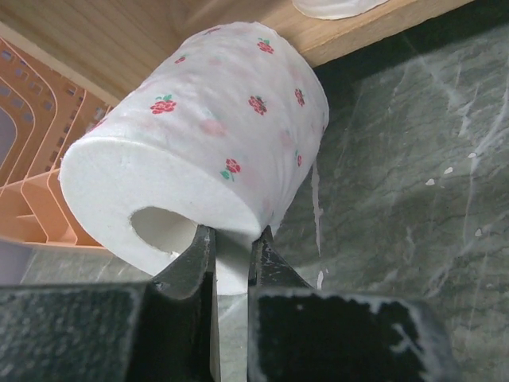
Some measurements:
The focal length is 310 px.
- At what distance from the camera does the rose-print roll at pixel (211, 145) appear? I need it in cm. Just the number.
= 11.1
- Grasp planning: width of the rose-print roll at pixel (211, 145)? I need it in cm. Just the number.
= 8.5
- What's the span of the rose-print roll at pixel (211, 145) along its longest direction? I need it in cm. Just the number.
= 14.5
